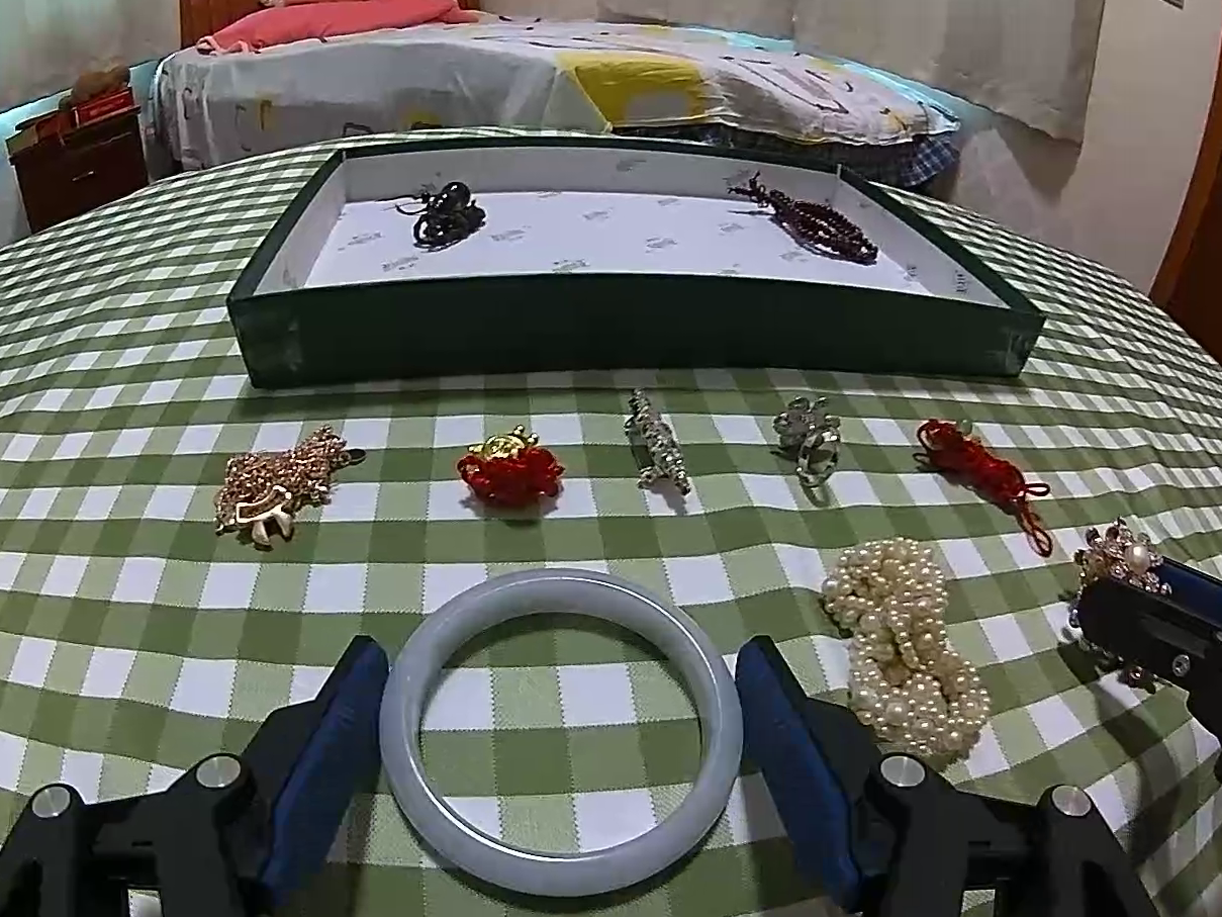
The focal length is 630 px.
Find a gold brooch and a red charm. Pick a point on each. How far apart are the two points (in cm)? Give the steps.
Gold brooch: pixel (269, 488), depth ≈ 15.5 cm
Red charm: pixel (510, 470), depth ≈ 15.5 cm
Difference in the image plane ≈ 6.6 cm
Depth difference = 15.5 - 15.5 = 0.0 cm
Total distance = sqrt(difference in the image plane^2 + depth difference^2) = sqrt(6.6^2 + 0.0^2) = 6.6 cm
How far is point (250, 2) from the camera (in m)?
1.56
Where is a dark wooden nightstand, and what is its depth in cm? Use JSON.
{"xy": [84, 169], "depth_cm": 132.6}
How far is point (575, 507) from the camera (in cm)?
16.3
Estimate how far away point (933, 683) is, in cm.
12.0
